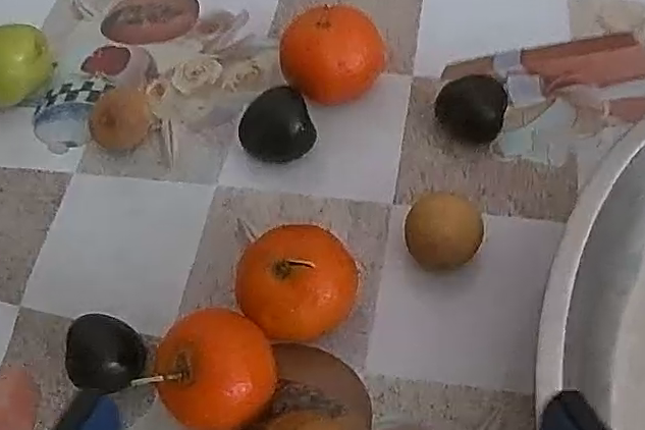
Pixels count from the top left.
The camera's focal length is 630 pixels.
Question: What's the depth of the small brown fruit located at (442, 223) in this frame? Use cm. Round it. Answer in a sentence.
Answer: The camera sees the small brown fruit located at (442, 223) at a depth of 19 centimetres.

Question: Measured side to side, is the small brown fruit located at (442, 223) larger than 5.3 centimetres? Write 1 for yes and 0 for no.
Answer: 0

